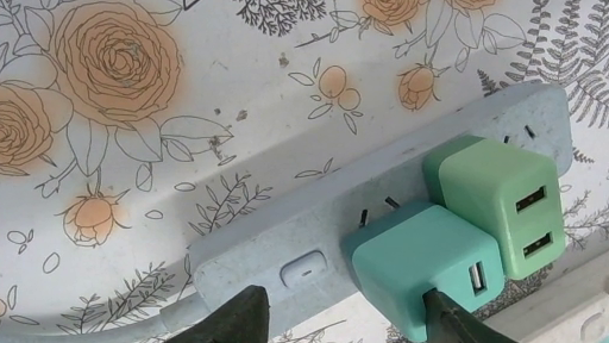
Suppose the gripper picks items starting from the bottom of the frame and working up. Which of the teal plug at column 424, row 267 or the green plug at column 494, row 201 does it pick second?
the green plug
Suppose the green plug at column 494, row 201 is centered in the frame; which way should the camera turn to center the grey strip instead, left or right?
left
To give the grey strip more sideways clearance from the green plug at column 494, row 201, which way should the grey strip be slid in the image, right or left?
left
